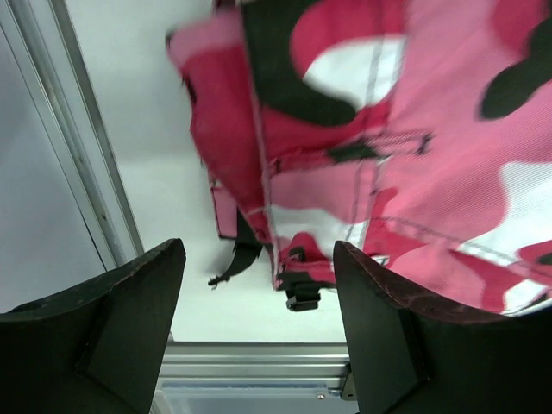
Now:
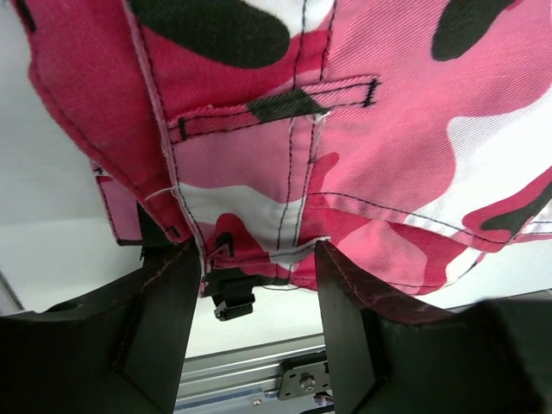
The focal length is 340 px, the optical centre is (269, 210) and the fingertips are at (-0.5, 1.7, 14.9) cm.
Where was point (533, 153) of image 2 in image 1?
out of view
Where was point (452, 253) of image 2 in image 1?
[509, 282]
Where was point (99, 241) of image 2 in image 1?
[206, 234]
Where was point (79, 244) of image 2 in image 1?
[192, 234]
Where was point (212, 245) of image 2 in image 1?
[287, 253]
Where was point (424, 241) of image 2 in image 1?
[480, 267]
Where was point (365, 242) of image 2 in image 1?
[422, 263]
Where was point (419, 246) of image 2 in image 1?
[476, 271]
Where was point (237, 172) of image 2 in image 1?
[314, 198]
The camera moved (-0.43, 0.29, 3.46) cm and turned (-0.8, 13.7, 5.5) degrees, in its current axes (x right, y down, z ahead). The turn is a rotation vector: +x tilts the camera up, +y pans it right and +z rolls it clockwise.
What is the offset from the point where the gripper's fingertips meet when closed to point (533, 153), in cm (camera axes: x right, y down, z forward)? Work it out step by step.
In image 1: out of view, so can't triangulate
Depth ≈ 13.0 cm
Right of the camera ≈ 10.3 cm
Down from the camera ≈ -2.2 cm
From the fingertips = (right, down, depth) − fingertips = (10.3, -2.2, 13.0) − (-0.5, 1.7, 14.9) = (10.8, -3.9, -1.9) cm
Between the fingers? no
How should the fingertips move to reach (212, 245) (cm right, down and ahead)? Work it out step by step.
In image 1: (287, 253)
Lens distortion: small
With the camera's turn undone = (287, 253) rotated by (0.8, -13.7, -5.5) degrees = (209, 251)
Disparity in y = 251 − 245 = 6 px, too small to triangulate
Depth ≈ 13.0 cm
Right of the camera = (x − centre x) × depth ÷ focal length = (212 − 269) × 13.0 ÷ 340 = -2.2 cm
Down from the camera = (y − centre y) × depth ÷ focal length = (245 − 210) × 13.0 ÷ 340 = 1.3 cm
From the fingertips = (right, down, depth) − fingertips = (-2.2, 1.3, 13.0) − (-0.5, 1.7, 14.9) = (-1.7, -0.4, -1.9) cm
Between the fingers? maybe
